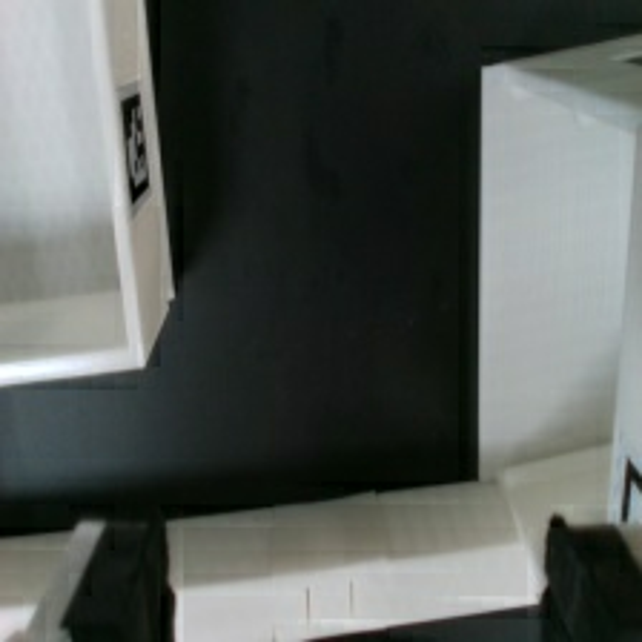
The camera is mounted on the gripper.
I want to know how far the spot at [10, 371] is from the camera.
Maybe 15.8cm.

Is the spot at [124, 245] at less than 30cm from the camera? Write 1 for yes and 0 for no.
1

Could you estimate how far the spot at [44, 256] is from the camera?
Approximately 19.5cm.

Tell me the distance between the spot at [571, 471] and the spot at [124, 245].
Straight line: 21.6cm.

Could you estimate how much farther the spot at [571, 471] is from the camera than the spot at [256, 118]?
Depth difference is 4.2cm.

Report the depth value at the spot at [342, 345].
It's 21.3cm away.

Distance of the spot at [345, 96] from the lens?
Its depth is about 19.0cm.

